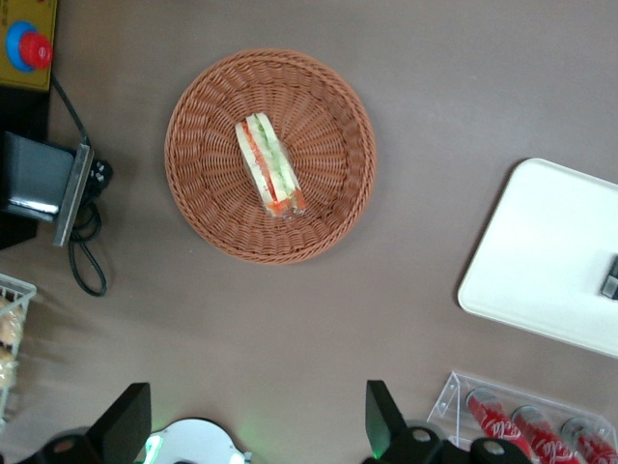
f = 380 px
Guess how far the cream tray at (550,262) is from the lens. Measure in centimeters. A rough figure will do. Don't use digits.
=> sixty-one centimetres
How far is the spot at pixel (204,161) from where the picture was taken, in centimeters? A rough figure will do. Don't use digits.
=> fifty-six centimetres
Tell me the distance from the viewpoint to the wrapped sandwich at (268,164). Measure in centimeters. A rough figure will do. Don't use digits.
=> forty-eight centimetres
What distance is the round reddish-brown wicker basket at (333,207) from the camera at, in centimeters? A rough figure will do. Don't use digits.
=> fifty-seven centimetres
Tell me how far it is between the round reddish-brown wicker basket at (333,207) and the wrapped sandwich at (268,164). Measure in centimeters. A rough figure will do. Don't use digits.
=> thirteen centimetres
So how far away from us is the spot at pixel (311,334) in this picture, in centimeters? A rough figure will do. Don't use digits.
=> sixty-six centimetres
